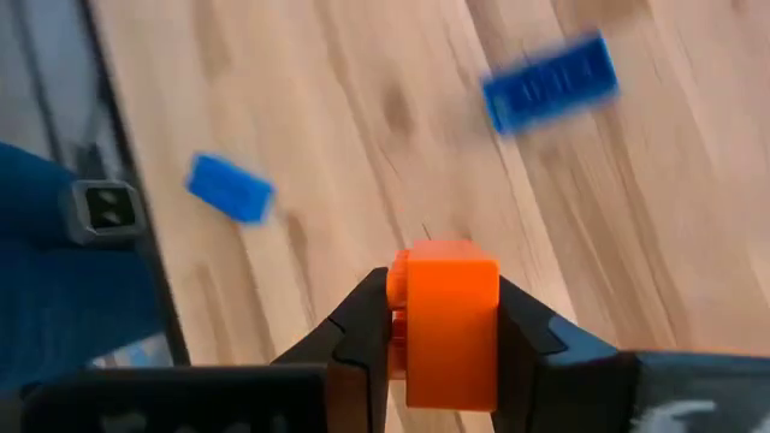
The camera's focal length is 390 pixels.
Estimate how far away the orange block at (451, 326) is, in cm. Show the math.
True size ≈ 2.2 cm
Edge pixels: (394, 326), (497, 326)
Size in the image = 497 - 394 = 103 px
Depth = focal length * true size / size in the image = 390 * 2.2 / 103 = 8.3 cm
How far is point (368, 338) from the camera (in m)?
0.067
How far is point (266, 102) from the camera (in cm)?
30.2
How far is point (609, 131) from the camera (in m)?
0.218
